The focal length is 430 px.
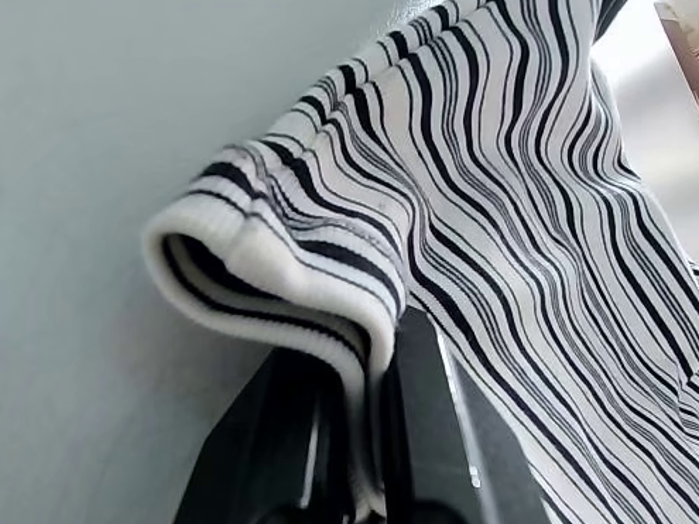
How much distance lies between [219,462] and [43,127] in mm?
70

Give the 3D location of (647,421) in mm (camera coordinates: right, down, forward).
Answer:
(119, 64, 164)

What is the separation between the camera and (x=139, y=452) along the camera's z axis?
0.239 ft

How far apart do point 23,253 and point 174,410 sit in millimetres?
37

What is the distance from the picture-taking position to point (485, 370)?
0.386ft

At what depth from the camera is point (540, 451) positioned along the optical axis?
0.120m

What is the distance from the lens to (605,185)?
0.188m

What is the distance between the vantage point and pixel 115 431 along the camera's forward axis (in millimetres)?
72

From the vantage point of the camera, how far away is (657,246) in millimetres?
191

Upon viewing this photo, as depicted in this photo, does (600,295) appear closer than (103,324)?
No

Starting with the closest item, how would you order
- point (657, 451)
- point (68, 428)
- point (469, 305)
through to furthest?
point (68, 428), point (469, 305), point (657, 451)

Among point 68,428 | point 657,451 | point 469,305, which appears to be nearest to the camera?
point 68,428

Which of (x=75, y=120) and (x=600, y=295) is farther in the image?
(x=600, y=295)

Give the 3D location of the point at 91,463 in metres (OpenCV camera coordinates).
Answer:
(-0.042, 0.033, 0.070)

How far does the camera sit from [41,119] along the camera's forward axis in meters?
0.084

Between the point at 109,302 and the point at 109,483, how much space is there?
3.0 cm

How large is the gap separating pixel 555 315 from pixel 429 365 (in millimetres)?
103

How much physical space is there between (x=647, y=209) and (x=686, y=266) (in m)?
0.032

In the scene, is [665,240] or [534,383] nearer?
[534,383]

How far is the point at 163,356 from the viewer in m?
0.077

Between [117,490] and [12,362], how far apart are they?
0.027 metres

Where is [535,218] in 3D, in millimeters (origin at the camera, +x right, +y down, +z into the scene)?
(69, -16, 157)

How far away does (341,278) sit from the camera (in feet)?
0.221
